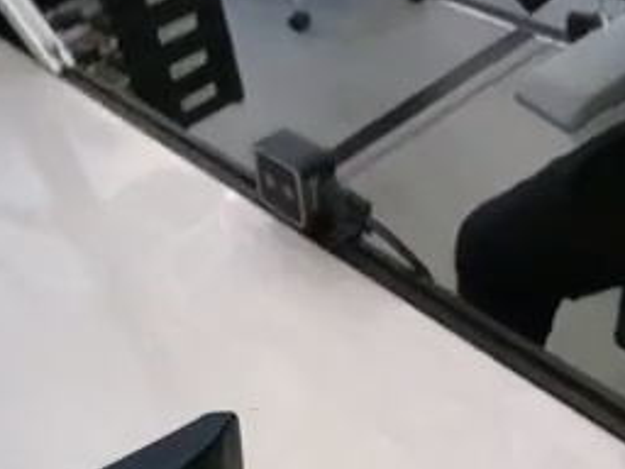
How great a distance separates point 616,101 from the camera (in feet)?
2.692

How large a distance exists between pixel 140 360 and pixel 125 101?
0.292 m

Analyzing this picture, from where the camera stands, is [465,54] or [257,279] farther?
[465,54]

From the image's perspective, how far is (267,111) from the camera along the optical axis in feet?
7.587

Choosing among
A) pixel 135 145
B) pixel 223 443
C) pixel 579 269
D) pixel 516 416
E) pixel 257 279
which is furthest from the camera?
pixel 579 269

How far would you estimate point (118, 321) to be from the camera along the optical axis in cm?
47.9

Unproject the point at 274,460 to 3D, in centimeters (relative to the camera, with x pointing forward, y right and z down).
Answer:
(37.8, -1.8, 10.9)

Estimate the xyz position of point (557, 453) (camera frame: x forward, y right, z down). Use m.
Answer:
(0.346, 0.113, 0.100)

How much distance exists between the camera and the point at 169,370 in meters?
0.440

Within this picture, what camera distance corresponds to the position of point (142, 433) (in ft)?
1.340

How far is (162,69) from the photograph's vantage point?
91.9cm

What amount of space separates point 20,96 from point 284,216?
311 mm

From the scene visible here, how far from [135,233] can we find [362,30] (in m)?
2.169

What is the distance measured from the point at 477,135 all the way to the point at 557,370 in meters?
1.737

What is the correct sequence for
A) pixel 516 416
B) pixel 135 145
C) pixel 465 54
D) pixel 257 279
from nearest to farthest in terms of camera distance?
pixel 516 416
pixel 257 279
pixel 135 145
pixel 465 54

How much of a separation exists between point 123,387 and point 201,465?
1.188 feet

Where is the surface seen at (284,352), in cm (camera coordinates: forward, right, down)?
(43.3, -1.4, 6.5)

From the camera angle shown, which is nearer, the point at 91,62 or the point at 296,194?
the point at 296,194

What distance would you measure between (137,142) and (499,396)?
14.18 inches

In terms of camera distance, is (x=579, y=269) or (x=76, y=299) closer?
(x=76, y=299)

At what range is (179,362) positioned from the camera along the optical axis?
0.442 meters

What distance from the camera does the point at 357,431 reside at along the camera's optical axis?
38.0cm

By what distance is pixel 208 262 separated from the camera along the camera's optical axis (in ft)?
1.657
